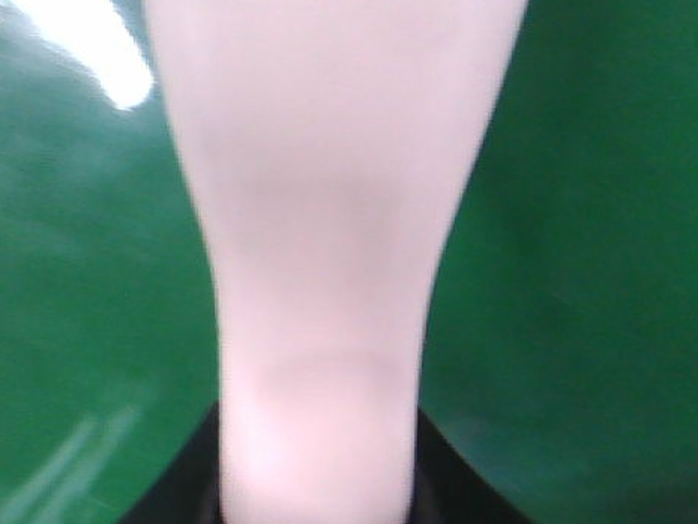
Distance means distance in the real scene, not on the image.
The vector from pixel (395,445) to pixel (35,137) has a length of 171 mm.
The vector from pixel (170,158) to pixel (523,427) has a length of 144 mm.
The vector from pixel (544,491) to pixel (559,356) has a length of 49 mm.
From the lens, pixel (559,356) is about 244 mm away.
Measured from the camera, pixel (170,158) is 225 mm away.
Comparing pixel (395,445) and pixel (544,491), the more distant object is pixel (544,491).
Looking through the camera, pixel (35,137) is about 222 mm away.
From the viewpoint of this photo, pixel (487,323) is 241 mm away.
